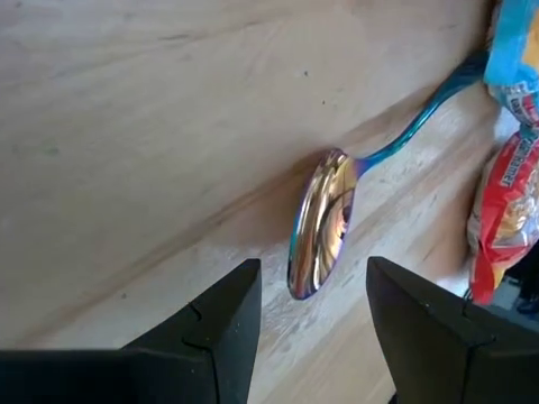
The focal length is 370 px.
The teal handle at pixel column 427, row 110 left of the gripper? no
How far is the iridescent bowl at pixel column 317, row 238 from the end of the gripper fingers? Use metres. 0.015
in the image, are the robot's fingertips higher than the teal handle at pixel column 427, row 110 no
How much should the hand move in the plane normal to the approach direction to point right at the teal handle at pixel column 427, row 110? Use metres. 0.064 to the right and 0.038 up
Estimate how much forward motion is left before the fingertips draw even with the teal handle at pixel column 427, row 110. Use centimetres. 9.0
